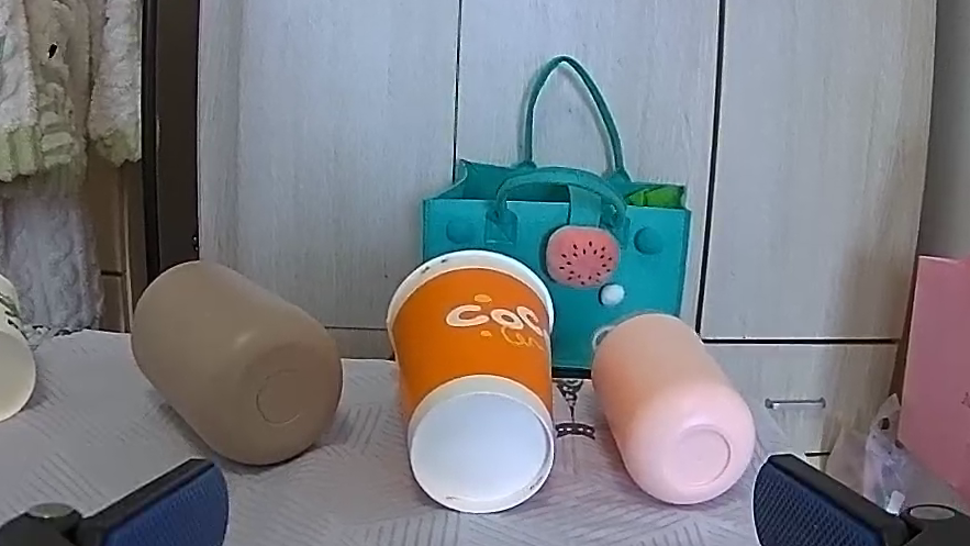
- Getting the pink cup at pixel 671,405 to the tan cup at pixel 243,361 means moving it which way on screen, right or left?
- Left.
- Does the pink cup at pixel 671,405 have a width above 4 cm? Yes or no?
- Yes.
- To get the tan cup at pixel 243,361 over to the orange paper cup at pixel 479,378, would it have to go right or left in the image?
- Right.
